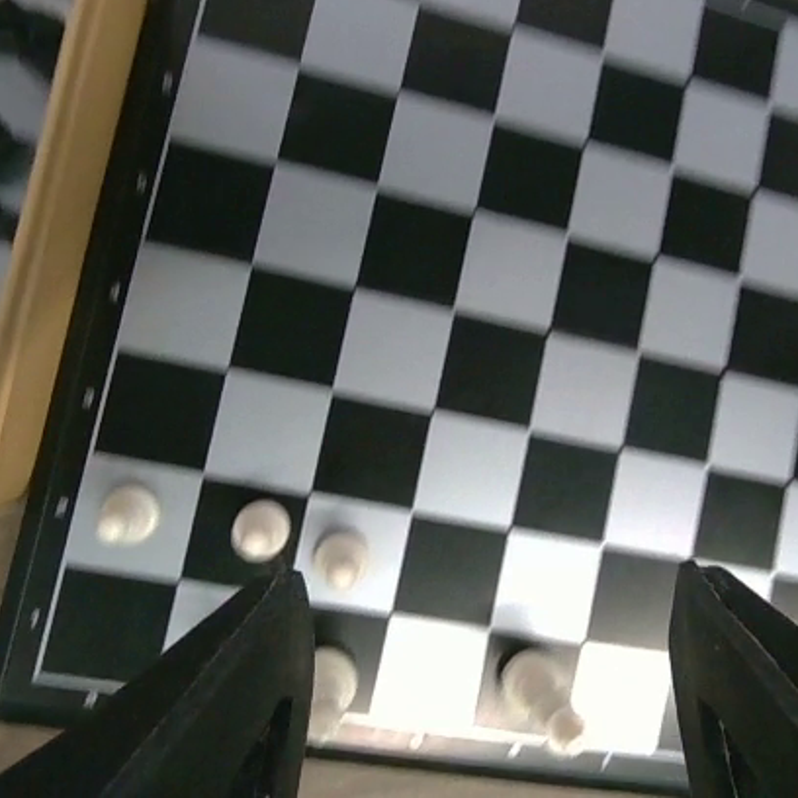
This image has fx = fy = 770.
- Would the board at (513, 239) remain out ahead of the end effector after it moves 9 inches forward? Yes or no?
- no
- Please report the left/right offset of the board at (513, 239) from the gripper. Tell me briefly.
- Approximately 0.3 inches right.
